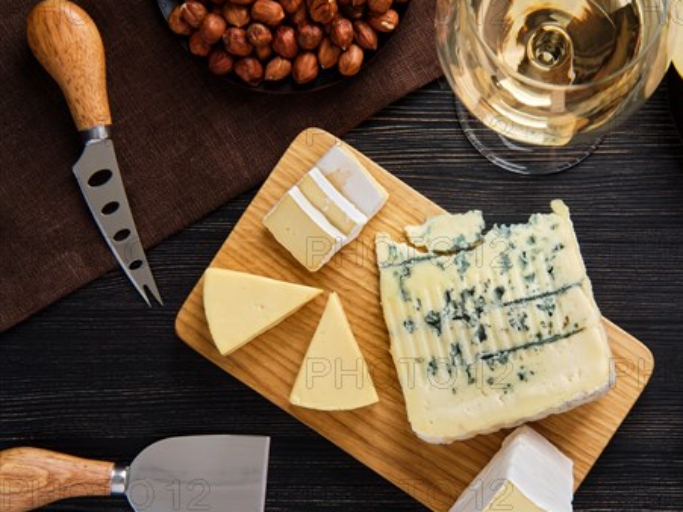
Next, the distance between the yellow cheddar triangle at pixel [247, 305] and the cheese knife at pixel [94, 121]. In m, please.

0.121 m.

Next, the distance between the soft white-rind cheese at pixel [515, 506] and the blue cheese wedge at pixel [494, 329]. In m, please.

0.092 m.

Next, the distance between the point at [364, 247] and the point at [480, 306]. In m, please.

0.070 m.

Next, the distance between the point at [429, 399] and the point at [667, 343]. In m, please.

0.138 m.

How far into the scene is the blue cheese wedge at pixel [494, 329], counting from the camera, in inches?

28.7 in.

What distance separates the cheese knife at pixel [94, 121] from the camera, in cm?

73.2 cm.

